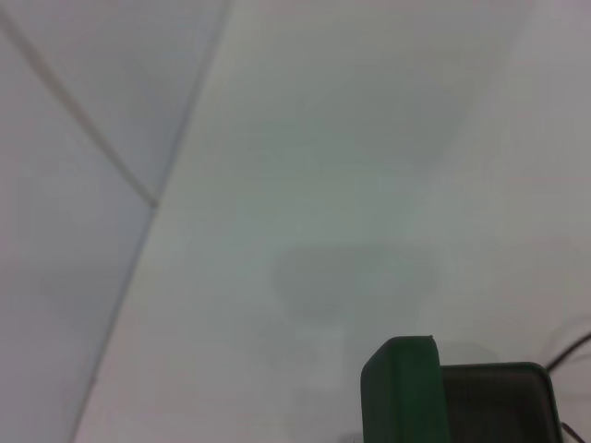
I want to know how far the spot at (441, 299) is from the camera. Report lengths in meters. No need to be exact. ~0.33 meters
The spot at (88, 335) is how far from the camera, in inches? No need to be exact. ~14 inches
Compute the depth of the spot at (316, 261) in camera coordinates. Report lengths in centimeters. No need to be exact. ~37 centimeters
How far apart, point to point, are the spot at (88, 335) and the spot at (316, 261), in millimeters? ~148 millimeters
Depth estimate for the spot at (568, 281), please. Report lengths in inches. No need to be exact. ~12 inches
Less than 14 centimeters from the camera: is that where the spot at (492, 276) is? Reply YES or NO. NO
